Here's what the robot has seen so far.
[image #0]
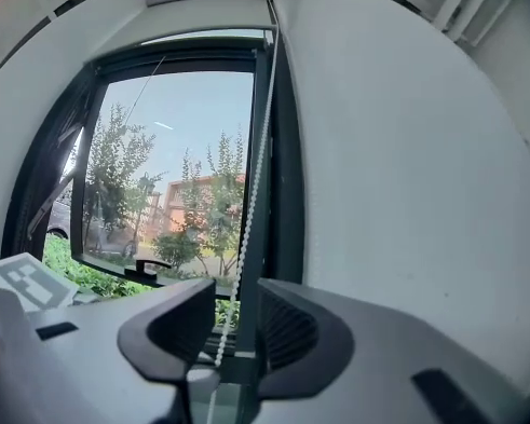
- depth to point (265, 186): 0.277 m
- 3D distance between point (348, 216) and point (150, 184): 0.520 m
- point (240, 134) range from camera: 0.461 m
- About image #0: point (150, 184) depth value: 0.424 m
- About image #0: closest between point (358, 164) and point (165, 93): point (358, 164)
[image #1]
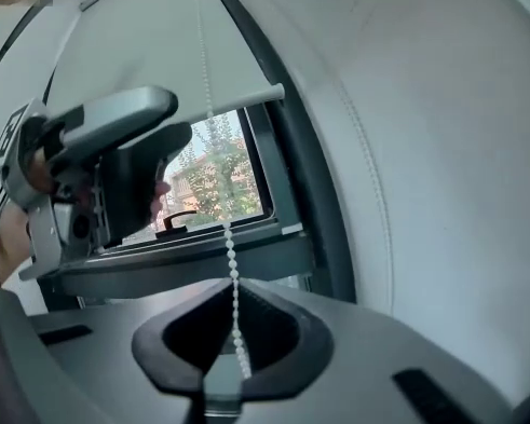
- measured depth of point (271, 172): 0.247 m
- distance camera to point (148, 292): 0.248 m
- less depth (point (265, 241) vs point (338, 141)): point (338, 141)
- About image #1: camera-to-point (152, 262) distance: 0.241 m
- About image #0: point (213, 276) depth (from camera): 0.456 m
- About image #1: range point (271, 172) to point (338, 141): 0.107 m
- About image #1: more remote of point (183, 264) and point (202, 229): point (202, 229)
